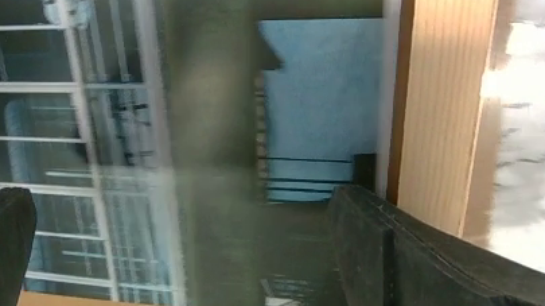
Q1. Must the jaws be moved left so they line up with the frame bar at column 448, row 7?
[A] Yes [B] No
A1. B

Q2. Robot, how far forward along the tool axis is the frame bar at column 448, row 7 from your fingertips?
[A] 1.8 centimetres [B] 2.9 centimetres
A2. A

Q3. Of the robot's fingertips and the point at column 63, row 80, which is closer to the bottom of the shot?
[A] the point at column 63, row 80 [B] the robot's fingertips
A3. B

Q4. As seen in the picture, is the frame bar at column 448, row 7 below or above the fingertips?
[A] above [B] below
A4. A

